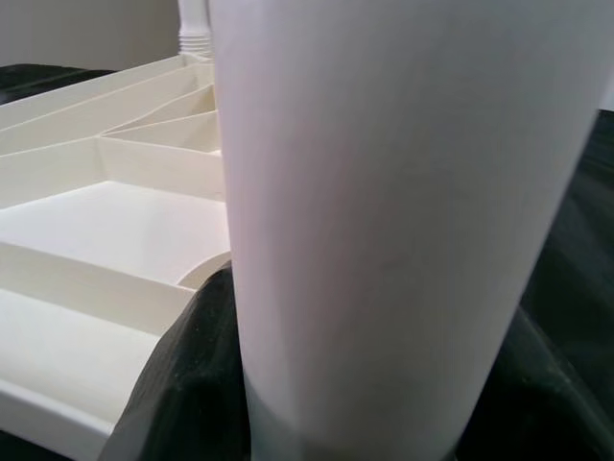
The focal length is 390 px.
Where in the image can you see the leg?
(403, 221)

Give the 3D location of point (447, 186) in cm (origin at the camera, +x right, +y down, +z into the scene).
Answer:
(1.8, -0.5, 4.8)

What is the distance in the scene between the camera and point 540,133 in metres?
0.047

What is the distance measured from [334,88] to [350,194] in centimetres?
1.3

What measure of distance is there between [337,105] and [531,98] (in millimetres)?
23

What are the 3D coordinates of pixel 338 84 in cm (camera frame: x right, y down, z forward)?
(0.4, -1.6, 4.4)

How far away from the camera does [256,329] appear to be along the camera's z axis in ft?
0.179

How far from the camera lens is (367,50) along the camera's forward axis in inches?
1.62

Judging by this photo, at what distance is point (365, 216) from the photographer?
0.167 feet

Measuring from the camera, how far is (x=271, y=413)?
5.8 centimetres

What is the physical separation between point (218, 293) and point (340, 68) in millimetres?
44

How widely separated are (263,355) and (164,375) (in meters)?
0.015

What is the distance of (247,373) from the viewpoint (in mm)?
59

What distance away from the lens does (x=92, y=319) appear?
0.151 m

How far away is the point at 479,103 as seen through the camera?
44 millimetres
